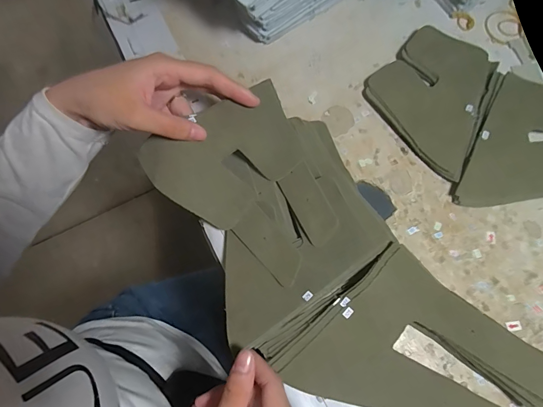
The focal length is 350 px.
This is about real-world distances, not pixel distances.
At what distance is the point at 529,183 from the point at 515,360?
154 millimetres

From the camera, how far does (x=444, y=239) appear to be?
0.310 m

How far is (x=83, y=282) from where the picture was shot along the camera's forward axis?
1.149 metres

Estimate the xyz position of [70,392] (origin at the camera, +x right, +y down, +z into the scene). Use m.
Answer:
(-0.105, 0.098, 0.184)

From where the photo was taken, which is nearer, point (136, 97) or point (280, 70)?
point (136, 97)

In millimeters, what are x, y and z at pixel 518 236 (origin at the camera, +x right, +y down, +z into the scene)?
(218, 29, 311)

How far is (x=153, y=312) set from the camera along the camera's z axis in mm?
467

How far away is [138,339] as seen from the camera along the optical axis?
0.379 meters

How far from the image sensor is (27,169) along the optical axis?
286 mm

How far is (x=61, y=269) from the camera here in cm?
114.8

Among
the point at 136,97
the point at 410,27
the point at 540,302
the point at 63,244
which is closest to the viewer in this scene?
the point at 136,97

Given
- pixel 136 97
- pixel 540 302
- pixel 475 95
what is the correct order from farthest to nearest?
pixel 475 95 → pixel 540 302 → pixel 136 97

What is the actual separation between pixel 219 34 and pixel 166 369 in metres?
0.354

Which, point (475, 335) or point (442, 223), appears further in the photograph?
point (442, 223)

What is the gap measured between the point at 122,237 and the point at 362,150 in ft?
3.403

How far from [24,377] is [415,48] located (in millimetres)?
406

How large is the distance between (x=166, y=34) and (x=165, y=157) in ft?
0.597

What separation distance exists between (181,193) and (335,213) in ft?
0.425

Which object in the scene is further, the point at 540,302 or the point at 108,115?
the point at 540,302

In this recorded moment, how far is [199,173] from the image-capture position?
29.4 centimetres

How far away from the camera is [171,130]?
274 mm

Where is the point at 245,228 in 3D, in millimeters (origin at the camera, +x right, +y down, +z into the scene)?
(-22, 21, 298)

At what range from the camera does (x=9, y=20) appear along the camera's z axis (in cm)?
164.3
